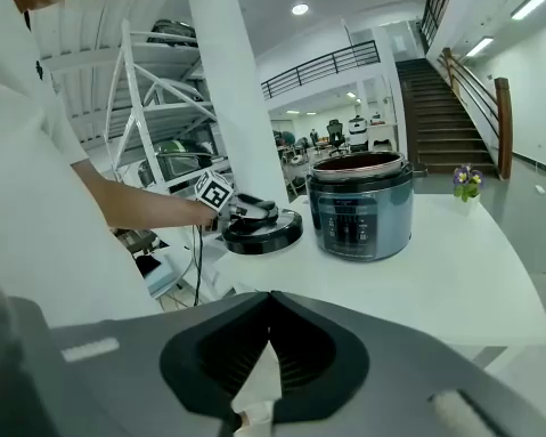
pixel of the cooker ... (361, 205)
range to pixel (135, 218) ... 366 millimeters
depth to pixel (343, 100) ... 5915 millimeters
